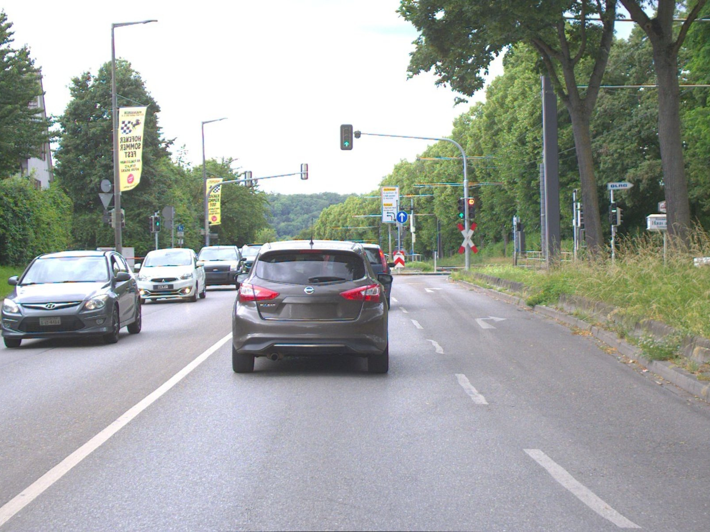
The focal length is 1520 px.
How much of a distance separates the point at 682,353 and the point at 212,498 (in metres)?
9.99

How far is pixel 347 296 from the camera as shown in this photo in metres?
16.3

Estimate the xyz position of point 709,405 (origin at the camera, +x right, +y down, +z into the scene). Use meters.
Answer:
(3.36, 1.31, 14.43)

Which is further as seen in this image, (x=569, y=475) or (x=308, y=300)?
(x=308, y=300)

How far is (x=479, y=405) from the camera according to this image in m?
14.0

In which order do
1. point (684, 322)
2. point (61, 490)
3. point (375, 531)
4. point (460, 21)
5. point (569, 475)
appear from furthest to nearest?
point (460, 21)
point (684, 322)
point (569, 475)
point (61, 490)
point (375, 531)

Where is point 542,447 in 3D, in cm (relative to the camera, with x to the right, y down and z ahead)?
(138, 134, 1124)

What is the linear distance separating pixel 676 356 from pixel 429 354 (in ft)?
12.4

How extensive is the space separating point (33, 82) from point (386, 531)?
52.1 m

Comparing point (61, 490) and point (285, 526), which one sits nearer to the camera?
point (285, 526)

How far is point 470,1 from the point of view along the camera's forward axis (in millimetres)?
26993

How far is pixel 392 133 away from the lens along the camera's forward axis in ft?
202

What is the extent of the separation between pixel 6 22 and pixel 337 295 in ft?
140

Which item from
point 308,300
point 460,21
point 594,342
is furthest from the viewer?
point 460,21

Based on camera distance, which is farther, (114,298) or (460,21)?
(460,21)

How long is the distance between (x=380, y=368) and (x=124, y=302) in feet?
27.6

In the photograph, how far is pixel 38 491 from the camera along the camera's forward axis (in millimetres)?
9169

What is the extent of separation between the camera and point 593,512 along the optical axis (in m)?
8.60

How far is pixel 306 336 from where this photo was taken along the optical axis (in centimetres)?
1620

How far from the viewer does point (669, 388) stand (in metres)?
16.0

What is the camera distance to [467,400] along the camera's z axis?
1446cm

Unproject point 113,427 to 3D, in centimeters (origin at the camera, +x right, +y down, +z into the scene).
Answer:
(-196, 131, 1236)

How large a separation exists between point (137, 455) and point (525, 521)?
3.45 meters
